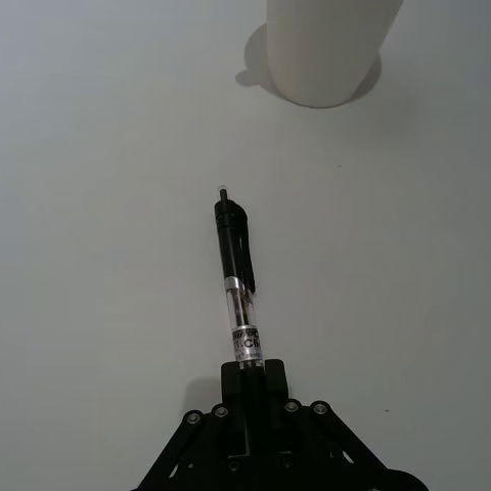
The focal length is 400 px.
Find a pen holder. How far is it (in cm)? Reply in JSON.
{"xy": [324, 43], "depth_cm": 20.1}
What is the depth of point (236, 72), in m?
0.256
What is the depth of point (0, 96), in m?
0.235
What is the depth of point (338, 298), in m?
0.196
